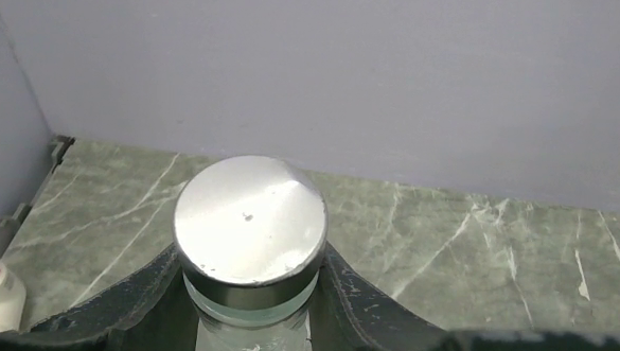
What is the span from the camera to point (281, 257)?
89 mm

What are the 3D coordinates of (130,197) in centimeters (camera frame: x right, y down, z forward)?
(-17.4, 2.2, 43.3)

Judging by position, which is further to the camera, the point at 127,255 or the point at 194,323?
the point at 127,255

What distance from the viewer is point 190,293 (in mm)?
104

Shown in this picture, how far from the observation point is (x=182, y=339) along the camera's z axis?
0.346ft

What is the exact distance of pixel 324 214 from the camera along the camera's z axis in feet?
0.315

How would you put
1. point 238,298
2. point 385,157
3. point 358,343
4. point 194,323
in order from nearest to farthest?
1. point 358,343
2. point 238,298
3. point 194,323
4. point 385,157

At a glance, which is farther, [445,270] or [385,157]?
[385,157]

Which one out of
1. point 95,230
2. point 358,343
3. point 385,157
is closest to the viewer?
point 358,343

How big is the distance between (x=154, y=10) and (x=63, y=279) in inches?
9.43

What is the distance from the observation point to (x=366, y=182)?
46.3 centimetres

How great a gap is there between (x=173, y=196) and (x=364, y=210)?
0.606 feet

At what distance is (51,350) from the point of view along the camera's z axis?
4.4cm

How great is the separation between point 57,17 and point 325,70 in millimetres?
238

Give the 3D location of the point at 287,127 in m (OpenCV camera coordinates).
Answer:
(-0.022, -0.045, 0.441)

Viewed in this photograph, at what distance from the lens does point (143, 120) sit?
45.9 cm

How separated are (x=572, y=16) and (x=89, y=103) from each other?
0.426m

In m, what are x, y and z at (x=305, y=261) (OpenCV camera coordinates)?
(-0.001, 0.017, 0.089)

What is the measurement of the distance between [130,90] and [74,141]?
12.0 cm

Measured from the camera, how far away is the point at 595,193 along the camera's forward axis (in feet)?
1.459

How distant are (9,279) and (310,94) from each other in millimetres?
285

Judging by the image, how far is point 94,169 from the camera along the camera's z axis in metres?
0.453

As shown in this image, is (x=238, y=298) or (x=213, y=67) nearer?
(x=238, y=298)
